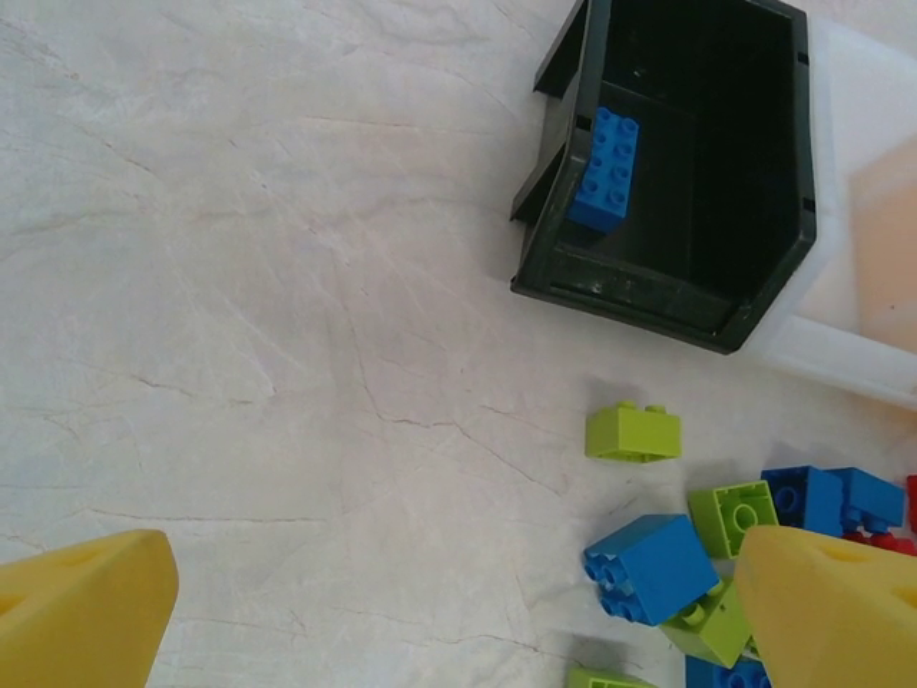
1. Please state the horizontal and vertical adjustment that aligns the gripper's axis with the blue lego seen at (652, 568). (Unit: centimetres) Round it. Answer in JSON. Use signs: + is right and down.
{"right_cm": 8, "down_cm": 11}
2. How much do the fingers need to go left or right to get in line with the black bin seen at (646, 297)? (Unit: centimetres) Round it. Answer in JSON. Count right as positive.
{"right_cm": 9}
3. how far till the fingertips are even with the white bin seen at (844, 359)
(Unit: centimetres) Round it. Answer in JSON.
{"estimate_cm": 18}
